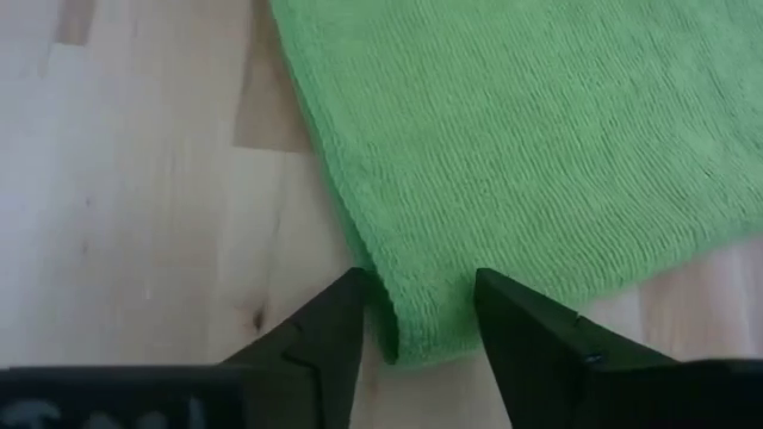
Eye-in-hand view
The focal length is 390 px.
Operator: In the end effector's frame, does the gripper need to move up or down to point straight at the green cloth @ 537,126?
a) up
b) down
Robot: a
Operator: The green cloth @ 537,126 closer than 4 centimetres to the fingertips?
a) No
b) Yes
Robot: a
